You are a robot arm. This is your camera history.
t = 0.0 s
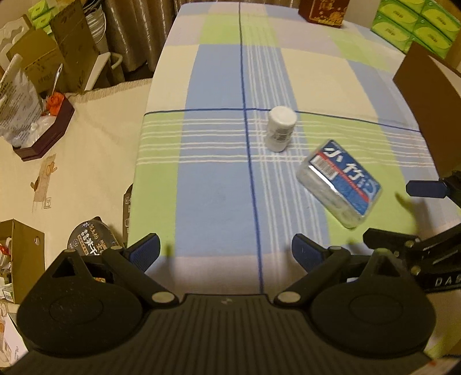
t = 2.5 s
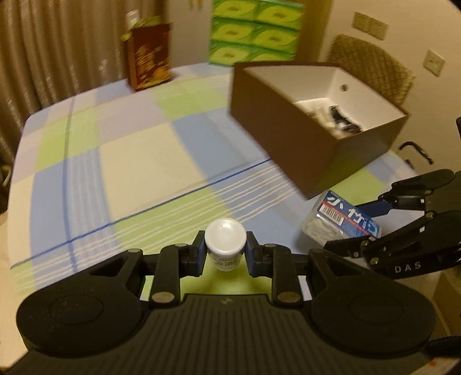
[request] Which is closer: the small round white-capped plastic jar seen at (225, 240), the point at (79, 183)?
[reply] the small round white-capped plastic jar seen at (225, 240)
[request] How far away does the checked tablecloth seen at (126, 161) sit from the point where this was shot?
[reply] 32.0 cm
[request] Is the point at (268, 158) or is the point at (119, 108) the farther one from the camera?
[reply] the point at (119, 108)
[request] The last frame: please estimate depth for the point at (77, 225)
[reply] 23.7 cm
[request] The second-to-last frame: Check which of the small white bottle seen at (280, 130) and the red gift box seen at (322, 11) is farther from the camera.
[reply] the red gift box
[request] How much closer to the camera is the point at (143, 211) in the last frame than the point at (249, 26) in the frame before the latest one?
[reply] 9.4 cm
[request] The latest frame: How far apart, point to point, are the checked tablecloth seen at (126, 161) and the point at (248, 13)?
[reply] 52.6 cm
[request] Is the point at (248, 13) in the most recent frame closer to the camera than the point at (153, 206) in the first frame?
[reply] no
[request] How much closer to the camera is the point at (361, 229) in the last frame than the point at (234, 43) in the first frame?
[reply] 13.8 cm
